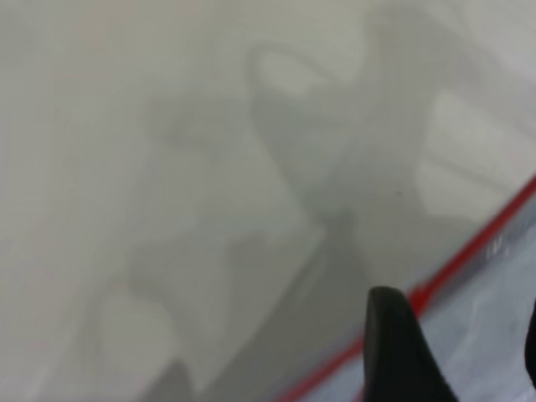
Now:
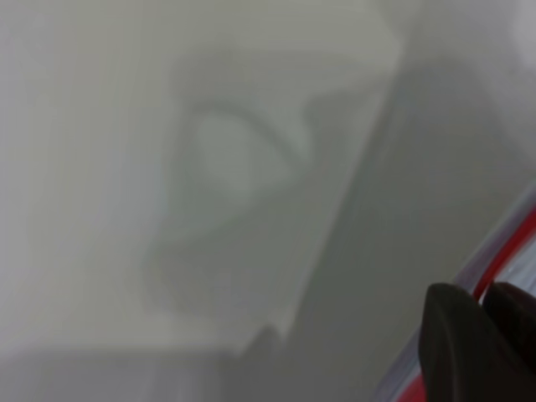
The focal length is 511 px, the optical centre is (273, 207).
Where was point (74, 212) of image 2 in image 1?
out of view
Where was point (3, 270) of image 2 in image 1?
out of view
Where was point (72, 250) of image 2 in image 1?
out of view
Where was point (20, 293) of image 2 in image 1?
out of view
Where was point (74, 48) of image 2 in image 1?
out of view
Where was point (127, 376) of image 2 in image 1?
out of view
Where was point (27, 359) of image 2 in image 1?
out of view
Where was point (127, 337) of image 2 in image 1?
out of view
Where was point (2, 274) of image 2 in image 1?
out of view
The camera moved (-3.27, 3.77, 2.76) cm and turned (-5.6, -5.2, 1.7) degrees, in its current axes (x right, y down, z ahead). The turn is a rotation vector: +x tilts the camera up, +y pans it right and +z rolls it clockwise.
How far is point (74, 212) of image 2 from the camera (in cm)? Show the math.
Match in image 1: out of view, so can't triangulate
Estimated depth ≈ 20.5 cm
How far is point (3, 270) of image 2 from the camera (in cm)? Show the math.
Match in image 1: out of view, so can't triangulate
Estimated depth ≈ 19.1 cm
